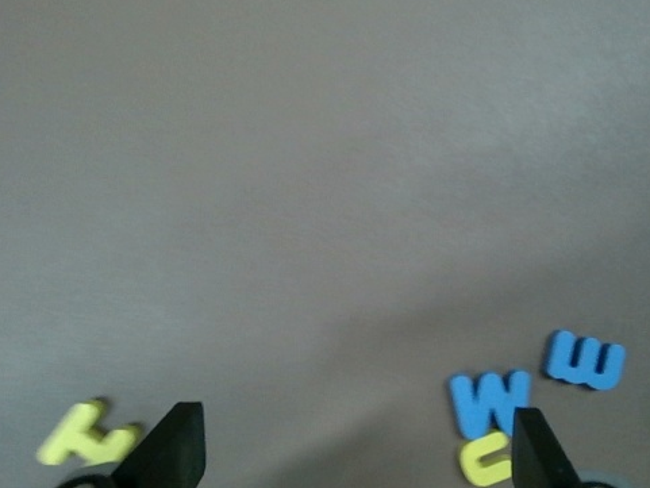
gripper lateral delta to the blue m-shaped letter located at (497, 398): Right 6.2 cm
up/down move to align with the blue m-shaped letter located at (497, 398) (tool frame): Down 2.6 cm
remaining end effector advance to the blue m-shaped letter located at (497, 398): 8.9 cm
